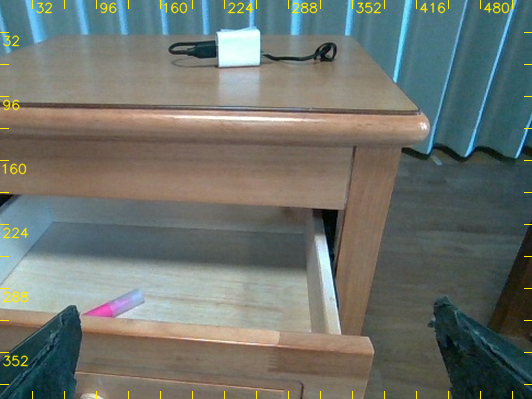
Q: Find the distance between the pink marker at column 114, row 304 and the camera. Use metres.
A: 0.436 m
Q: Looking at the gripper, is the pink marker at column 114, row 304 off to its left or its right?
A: left
